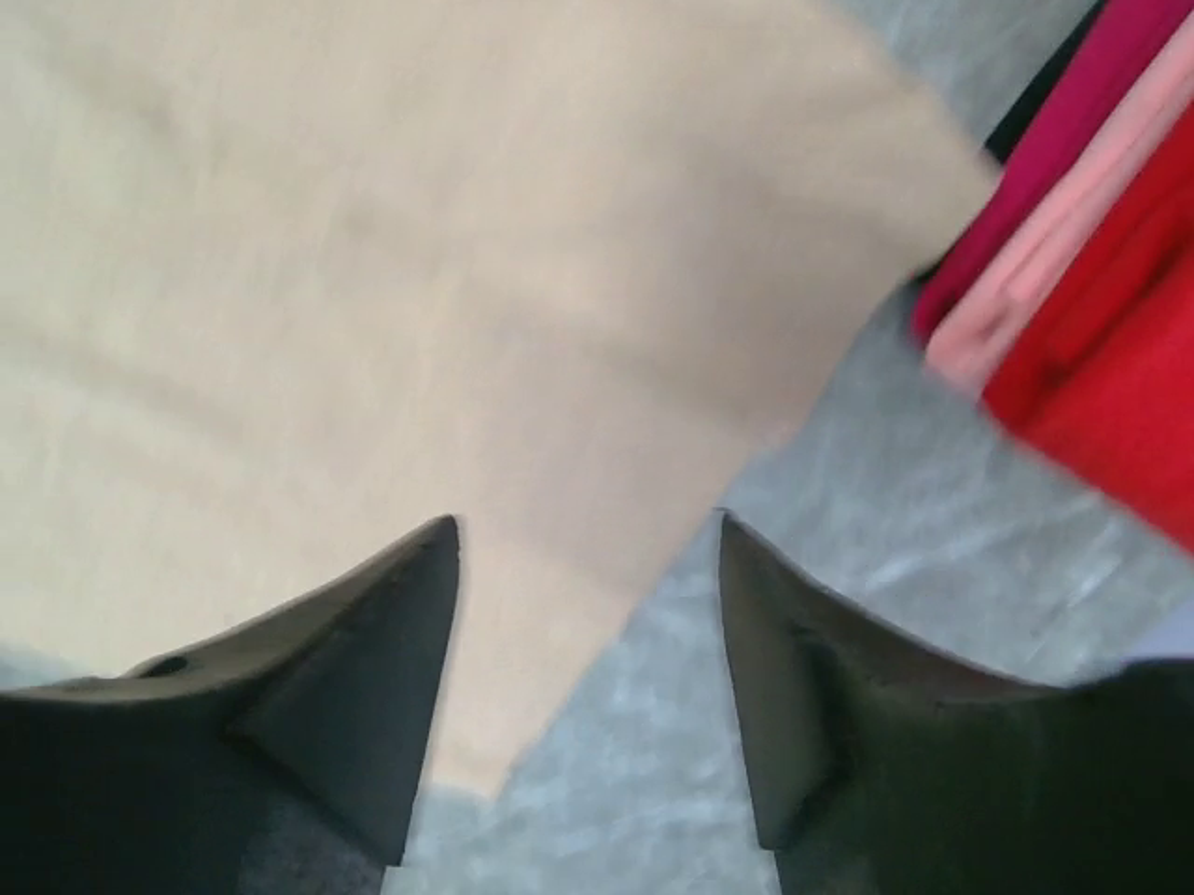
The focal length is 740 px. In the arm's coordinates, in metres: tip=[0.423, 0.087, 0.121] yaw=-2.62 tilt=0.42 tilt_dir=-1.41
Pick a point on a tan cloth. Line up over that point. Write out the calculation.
Tan cloth: pixel (359, 269)
Where the gripper would land: (548, 347)
Error right in the image ≈ -0.056 m
Error up in the image ≈ 0.029 m
Image right, in the arm's axes = (cos(yaw), sin(yaw)) = (cos(-2.62), sin(-2.62)) = (-0.867, -0.498)
Image up, in the arm's axes = (-sin(yaw), cos(yaw)) = (0.498, -0.867)
Move = error right × image right + error up × image up = -0.056 × (-0.867, -0.498) + 0.029 × (0.498, -0.867) = (0.063, 0.003) m
New position = tip + move = (0.423, 0.087) + (0.063, 0.003) = (0.486, 0.090) m
Length of the move = √(0.063² + 0.003²) = 0.063 m
Lined up before moving (within 0.02 m)? 0.063 ≥ 0.02, so no
